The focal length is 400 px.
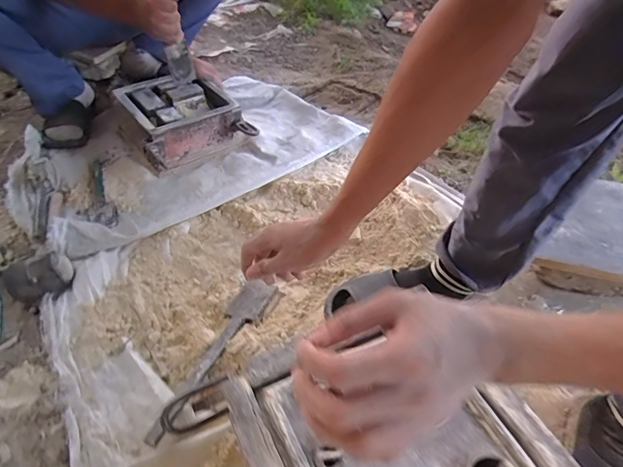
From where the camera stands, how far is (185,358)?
1.999ft

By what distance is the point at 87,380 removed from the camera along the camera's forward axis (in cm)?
58.1

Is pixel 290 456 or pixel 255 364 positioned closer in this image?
pixel 290 456

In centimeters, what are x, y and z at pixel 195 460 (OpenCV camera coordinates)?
(-15.1, 29.5, 51.2)

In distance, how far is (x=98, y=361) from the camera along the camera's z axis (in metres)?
0.602

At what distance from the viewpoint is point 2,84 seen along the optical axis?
110.7cm

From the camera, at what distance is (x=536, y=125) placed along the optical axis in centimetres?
44.7

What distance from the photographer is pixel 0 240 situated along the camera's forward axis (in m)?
0.751

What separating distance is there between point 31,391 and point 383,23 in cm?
236.2

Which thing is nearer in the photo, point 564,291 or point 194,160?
point 564,291

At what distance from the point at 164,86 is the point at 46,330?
0.660 meters

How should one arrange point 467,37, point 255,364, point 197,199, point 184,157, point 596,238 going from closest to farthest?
point 467,37, point 255,364, point 596,238, point 197,199, point 184,157

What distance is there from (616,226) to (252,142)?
77.6 centimetres

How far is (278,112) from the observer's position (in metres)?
1.190

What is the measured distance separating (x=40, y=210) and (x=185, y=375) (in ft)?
1.722

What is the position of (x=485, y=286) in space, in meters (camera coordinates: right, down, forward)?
(0.252, 0.078, 0.608)

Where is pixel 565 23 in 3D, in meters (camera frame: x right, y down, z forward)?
(0.230, -0.192, 0.384)

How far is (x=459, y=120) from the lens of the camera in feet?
1.200

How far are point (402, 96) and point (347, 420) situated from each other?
260 mm

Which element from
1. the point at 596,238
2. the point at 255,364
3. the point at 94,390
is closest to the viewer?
the point at 255,364

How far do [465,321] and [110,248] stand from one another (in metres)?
0.697

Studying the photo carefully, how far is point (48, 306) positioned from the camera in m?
0.649

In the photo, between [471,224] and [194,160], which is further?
[194,160]
